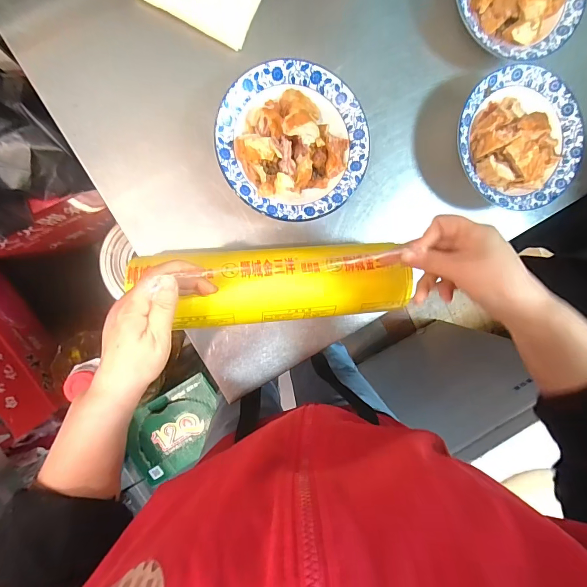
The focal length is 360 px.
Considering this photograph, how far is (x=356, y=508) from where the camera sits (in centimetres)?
19.5

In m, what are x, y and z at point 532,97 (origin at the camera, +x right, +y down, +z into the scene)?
(0.300, -0.247, 0.458)

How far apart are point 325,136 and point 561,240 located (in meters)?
0.702

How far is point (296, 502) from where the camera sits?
0.203 m

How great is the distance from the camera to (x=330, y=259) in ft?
1.323

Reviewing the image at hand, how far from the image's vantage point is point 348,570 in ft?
0.539

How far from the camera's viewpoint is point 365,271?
40.2 cm

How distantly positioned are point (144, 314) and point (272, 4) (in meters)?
0.443

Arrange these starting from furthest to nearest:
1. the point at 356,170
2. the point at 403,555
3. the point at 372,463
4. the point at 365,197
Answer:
the point at 365,197, the point at 356,170, the point at 372,463, the point at 403,555

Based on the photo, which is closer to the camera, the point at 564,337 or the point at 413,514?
the point at 413,514

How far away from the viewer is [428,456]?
0.803 feet

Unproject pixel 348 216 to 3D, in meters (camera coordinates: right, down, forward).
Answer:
(0.072, -0.101, 0.477)

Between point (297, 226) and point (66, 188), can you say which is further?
point (66, 188)

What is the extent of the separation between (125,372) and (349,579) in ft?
0.720

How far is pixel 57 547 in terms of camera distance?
10.08 inches

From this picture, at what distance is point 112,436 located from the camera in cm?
29.5

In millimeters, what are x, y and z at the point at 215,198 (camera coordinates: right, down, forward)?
(-96, -118, 451)

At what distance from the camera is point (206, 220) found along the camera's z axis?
455 mm

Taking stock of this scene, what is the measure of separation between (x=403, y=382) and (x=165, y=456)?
0.697 m

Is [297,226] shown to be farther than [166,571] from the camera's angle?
Yes

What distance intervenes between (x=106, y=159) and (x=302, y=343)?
0.322 m

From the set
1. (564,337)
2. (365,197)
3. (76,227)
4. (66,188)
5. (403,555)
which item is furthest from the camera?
(76,227)

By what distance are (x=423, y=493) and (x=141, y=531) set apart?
185mm
